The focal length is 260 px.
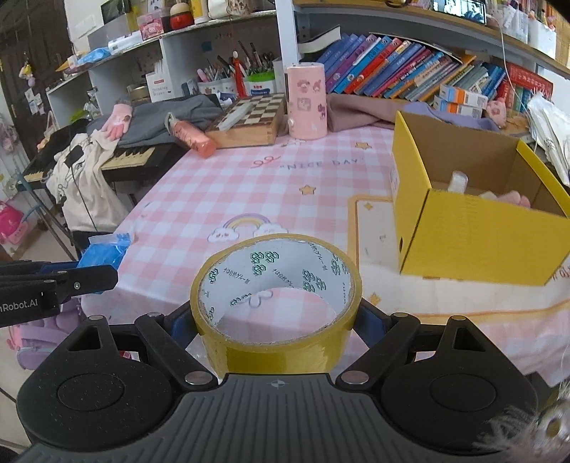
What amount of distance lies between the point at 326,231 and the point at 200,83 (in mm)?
784

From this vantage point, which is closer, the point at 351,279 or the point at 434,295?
the point at 351,279

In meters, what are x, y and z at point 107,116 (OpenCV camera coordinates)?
(-0.566, -0.407, 0.699)

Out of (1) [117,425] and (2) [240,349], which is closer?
(1) [117,425]

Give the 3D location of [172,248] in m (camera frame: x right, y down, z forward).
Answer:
(-0.139, 0.015, 0.343)

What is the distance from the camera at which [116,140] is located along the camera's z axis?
2.042ft

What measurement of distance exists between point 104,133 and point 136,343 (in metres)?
0.806

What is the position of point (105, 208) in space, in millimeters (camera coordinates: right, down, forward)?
(-474, -79, 635)

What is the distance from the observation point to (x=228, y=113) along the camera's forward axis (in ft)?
1.959

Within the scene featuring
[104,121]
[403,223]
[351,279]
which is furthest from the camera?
[104,121]

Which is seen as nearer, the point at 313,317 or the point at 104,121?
the point at 313,317

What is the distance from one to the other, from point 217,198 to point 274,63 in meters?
0.496

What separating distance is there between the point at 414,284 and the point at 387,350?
23.5 cm

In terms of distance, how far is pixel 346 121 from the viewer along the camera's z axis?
0.563 meters

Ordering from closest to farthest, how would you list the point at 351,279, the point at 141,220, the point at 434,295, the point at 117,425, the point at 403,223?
the point at 117,425 < the point at 351,279 < the point at 434,295 < the point at 403,223 < the point at 141,220

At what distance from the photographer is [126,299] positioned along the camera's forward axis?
0.310 metres

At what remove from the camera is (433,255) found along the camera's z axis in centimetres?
24.3

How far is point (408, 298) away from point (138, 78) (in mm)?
1297

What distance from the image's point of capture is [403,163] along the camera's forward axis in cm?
30.0

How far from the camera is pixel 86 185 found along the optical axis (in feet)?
1.920

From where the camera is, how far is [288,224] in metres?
0.353

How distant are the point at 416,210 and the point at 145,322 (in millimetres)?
237

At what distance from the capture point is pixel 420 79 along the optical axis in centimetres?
57.3
